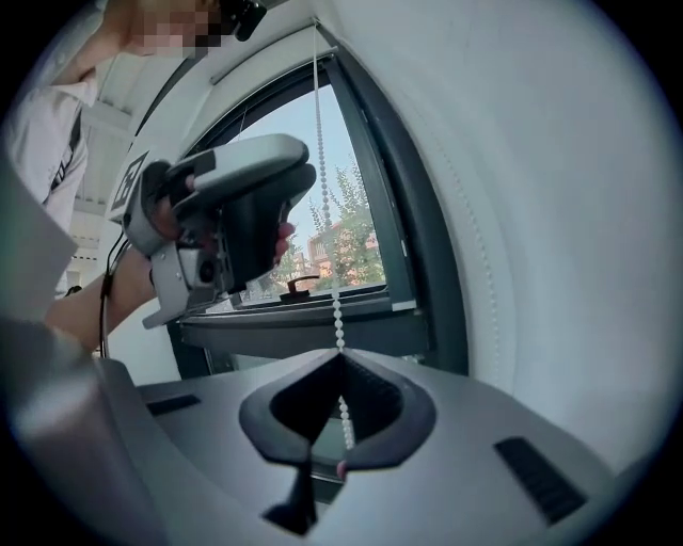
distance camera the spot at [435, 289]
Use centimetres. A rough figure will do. It's about 16 centimetres away.
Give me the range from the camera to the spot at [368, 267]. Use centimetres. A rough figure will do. About 46 centimetres from the camera.
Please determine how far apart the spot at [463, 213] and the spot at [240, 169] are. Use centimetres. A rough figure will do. About 18 centimetres apart.
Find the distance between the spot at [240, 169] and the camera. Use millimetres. Roughly 76 millimetres.
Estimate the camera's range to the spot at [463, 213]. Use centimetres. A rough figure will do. Estimated at 12 centimetres.
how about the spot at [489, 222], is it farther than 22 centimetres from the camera nope
